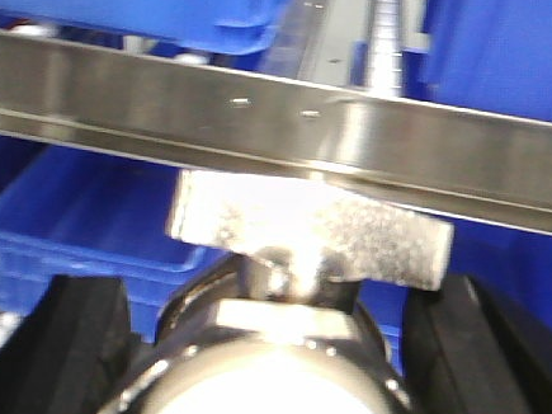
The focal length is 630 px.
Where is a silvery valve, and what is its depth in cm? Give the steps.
Location: (311, 235)
Edges: (169, 228), (448, 254)
Span in pixels = sqrt((448 - 169)^2 + (254 - 228)^2) = 280 px
Actual span ≈ 4.9 cm
Depth = focal length * actual span / span in pixels = 630 * 4.9 / 280 = 11.0 cm
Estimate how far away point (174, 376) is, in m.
0.09
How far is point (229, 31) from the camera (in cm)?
54.6
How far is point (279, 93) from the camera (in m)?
0.50
